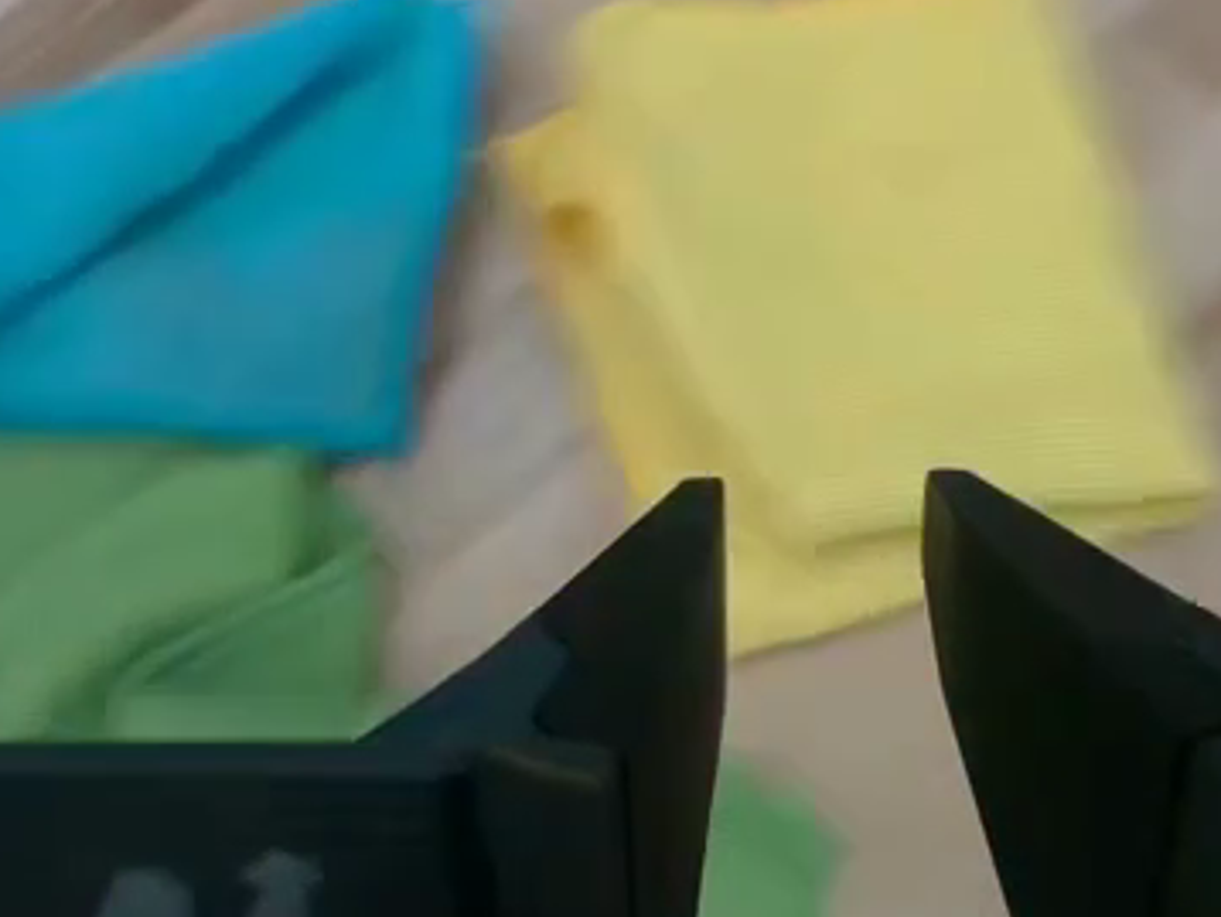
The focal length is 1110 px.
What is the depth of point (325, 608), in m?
0.25
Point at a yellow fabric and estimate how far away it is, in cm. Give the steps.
Location: (823, 178)
Endpoints: (585, 361), (1125, 190)
Apparent size = √((1125 − 585)² + (361 − 190)²) = 566 px
True size ≈ 14.5 cm
Depth = focal length × true size / apparent size = 1110 × 14.5 / 566 = 28.4 cm
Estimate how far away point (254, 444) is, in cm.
26.3
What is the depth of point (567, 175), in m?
0.28
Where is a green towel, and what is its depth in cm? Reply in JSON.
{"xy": [117, 588], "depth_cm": 24.3}
